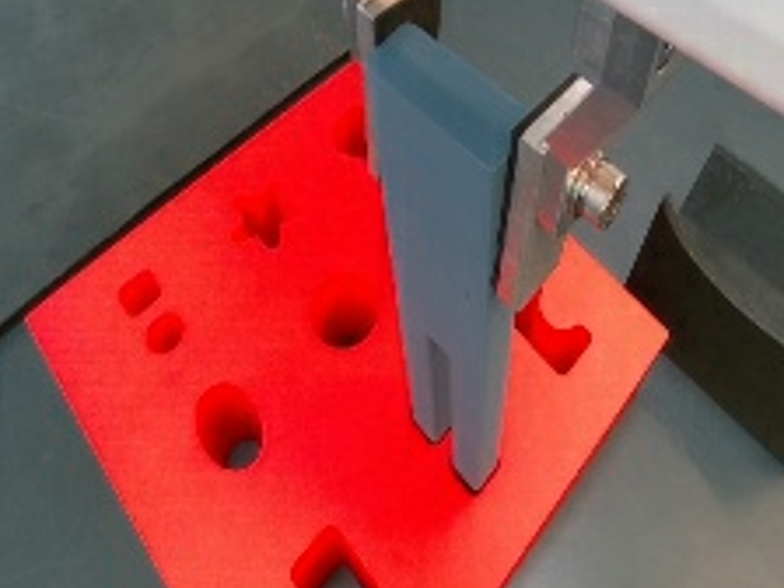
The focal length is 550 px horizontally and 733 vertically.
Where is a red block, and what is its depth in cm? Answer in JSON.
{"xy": [253, 309], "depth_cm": 27.2}
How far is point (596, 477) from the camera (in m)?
0.292
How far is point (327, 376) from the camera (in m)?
0.258
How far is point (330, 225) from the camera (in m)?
0.296
